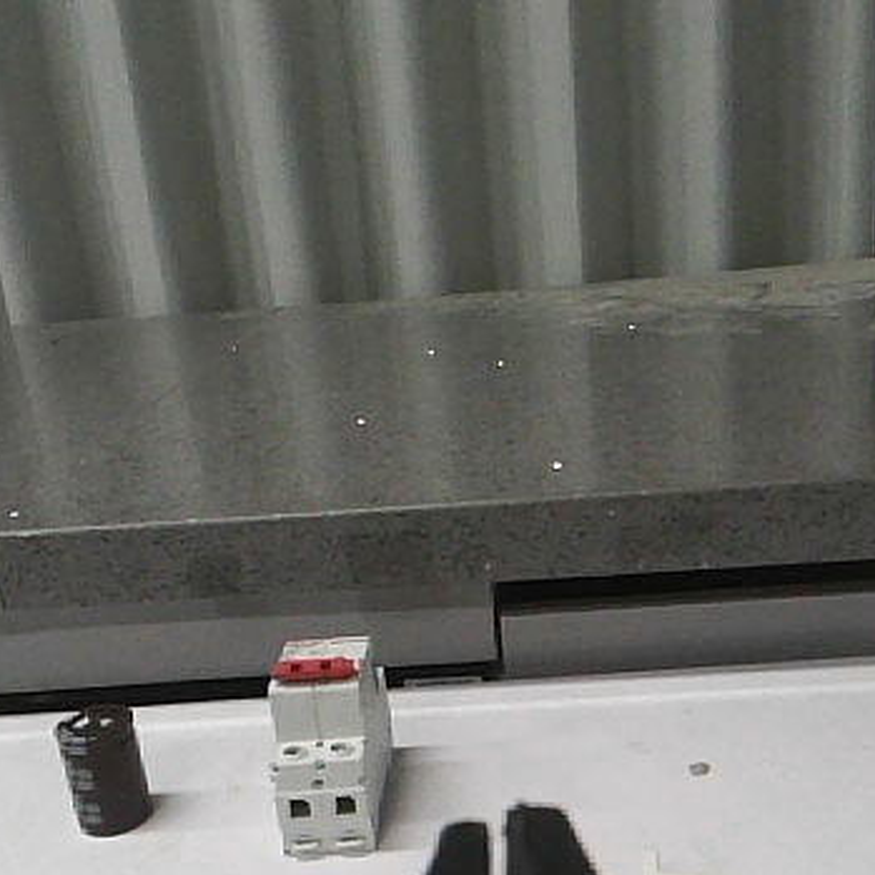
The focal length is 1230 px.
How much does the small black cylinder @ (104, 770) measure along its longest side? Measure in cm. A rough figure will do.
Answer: Estimated 5 centimetres.
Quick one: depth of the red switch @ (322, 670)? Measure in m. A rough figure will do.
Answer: The red switch @ (322, 670) sits about 0.47 metres away.
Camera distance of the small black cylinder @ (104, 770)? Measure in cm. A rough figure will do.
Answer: I'd say 50 centimetres.
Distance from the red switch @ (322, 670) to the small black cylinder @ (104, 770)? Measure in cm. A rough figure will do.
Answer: Straight line: 10 centimetres.
